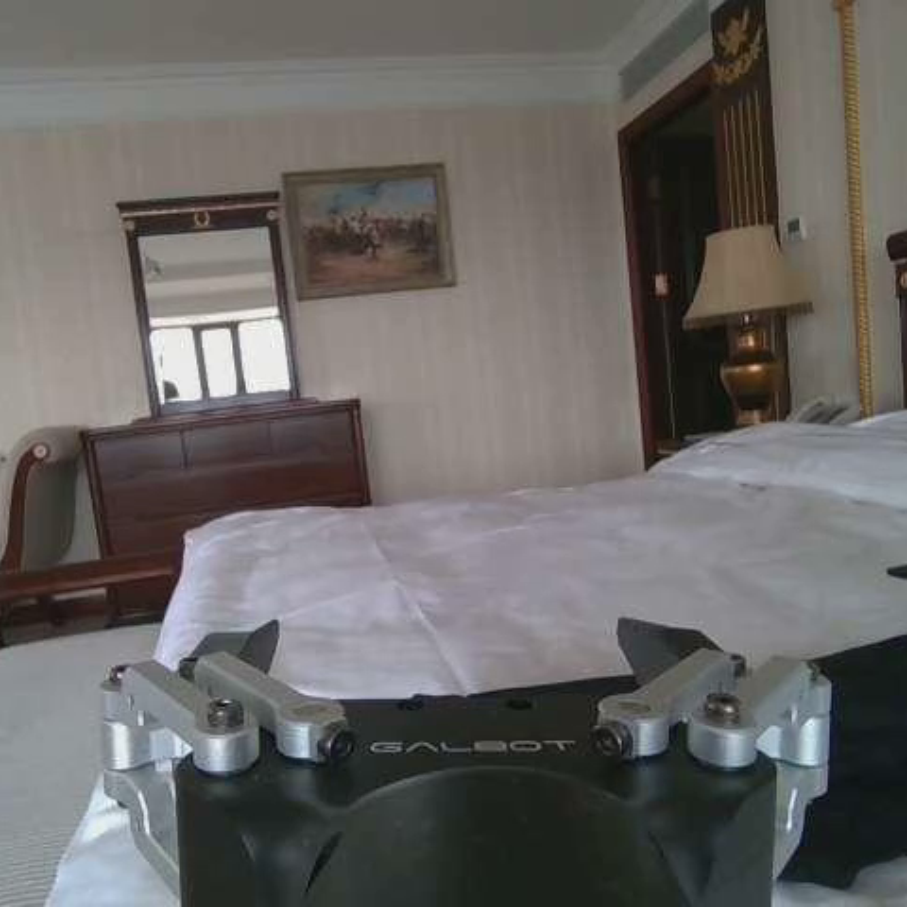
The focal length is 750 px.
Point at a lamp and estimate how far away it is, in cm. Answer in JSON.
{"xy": [749, 282], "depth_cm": 255.2}
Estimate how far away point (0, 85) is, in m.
3.296
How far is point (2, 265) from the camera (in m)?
3.374
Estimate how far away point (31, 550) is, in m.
2.876
